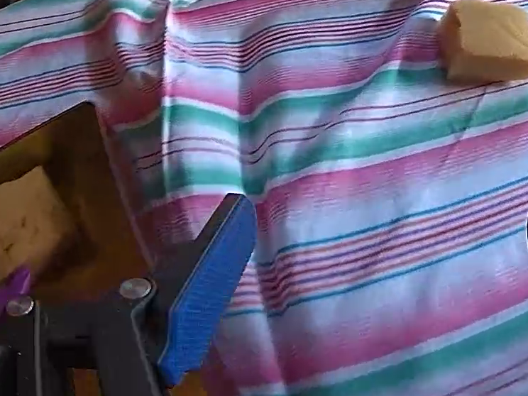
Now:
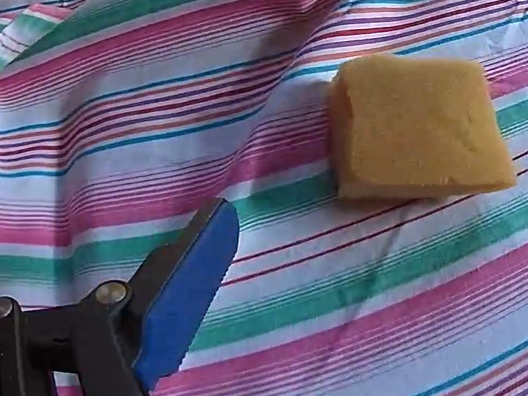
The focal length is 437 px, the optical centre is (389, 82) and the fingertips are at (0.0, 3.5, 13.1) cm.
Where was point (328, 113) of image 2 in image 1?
[439, 36]
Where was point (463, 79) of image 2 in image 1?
[517, 15]
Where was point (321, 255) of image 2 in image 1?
[438, 107]
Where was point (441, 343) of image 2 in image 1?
[512, 157]
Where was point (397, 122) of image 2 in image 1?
[486, 29]
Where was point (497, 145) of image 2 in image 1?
out of view
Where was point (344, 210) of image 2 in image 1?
[450, 85]
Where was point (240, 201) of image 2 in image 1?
[392, 70]
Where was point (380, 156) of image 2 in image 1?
[477, 44]
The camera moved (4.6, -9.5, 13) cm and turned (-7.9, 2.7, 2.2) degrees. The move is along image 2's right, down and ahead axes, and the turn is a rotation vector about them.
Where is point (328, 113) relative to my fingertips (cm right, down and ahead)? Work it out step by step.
Match in image 1: (439, 36)
Lens distortion: small
Corrected for the turn = (439, 36) rotated by (7.9, -2.7, -2.2) degrees = (416, -27)
Disparity in y = -27 - 113 = -140 px
Pixels from centre = -27 - 82 = -109 px
Depth = (focal length × move down - pixels from centre × move ahead) / disparity = (437 × (-9.5) - (-109) × 13) / (-140) = (-4151.5 - (-1417)) / (-140) = -2734.5 / (-140) = 19.5 cm
Right of the camera = (x - centre x) × depth / focal length = (328 - 389) × 19.5 / 437 = -2.7 cm
Down from the camera = (y - centre y) × depth / focal length = (113 - 82) × 19.5 / 437 = 1.4 cm
Offset = (right, down, depth) - fingertips = (-2.7, 1.4, 19.5) - (0.0, 3.5, 13.1) = (-2.7, -2.1, 6.4) cm
Between the fingers? no
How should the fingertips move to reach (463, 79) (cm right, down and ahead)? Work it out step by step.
Match in image 1: (517, 15)
Lens distortion: small
Corrected for the turn = (517, 15) rotated by (7.9, -2.7, -2.2) degrees = (495, -52)
Disparity in y = -52 - 79 = -131 px
Pixels from centre = -52 - 82 = -134 px
Depth = (focal length × move down - pixels from centre × move ahead) / disparity = (437 × (-9.5) - (-134) × 13) / (-131) = (-4151.5 - (-1742)) / (-131) = -2409.5 / (-131) = 18.4 cm
Right of the camera = (x - centre x) × depth / focal length = (463 - 389) × 18.4 / 437 = 3.1 cm
Down from the camera = (y - centre y) × depth / focal length = (79 - 82) × 18.4 / 437 = -0.1 cm
Offset = (right, down, depth) - fingertips = (3.1, -0.1, 18.4) - (0.0, 3.5, 13.1) = (3.1, -3.6, 5.3) cm
Between the fingers? no
